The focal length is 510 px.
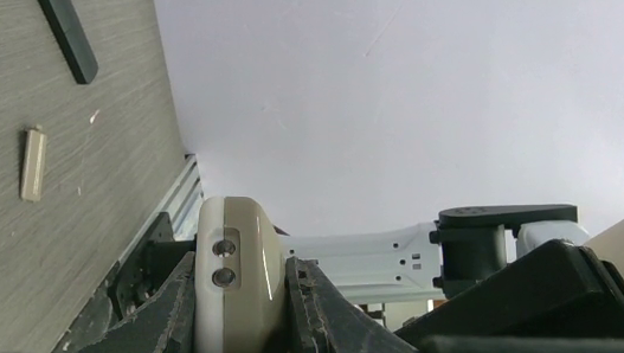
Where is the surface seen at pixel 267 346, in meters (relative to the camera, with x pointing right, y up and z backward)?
(-0.010, -0.036, -0.107)

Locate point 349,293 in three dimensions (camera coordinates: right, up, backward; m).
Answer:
(0.039, -0.124, -0.545)

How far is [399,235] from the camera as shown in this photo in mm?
545

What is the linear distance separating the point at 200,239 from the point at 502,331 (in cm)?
12.0

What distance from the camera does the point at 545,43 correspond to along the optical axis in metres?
0.815

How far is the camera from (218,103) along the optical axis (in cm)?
83.5

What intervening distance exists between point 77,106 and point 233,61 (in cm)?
36.6

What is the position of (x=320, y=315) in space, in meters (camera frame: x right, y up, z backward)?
(0.001, -0.026, -0.094)

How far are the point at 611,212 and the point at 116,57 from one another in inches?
32.69

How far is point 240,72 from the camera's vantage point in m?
0.818

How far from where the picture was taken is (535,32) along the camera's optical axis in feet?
2.655

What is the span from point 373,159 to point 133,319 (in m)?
0.804

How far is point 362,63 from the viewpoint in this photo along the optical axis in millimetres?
821

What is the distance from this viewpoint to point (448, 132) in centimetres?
86.4

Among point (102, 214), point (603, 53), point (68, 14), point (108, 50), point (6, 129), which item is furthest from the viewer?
point (603, 53)

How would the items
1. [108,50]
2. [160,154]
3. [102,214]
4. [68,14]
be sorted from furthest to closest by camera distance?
1. [160,154]
2. [108,50]
3. [102,214]
4. [68,14]

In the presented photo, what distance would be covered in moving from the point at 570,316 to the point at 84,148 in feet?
1.453

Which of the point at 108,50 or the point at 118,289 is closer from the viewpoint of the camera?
the point at 118,289

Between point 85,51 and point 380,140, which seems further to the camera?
point 380,140

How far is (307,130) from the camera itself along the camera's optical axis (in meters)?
0.858

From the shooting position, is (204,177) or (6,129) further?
(204,177)

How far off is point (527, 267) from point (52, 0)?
43.3cm

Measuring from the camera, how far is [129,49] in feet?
2.068
